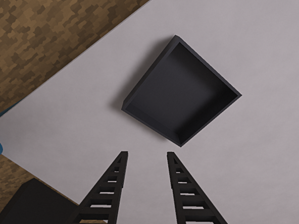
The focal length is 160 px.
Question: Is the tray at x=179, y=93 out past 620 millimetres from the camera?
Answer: No.

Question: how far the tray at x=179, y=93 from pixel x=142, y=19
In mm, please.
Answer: Looks like 161 millimetres.

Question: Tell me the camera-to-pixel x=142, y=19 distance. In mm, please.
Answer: The depth is 272 millimetres.

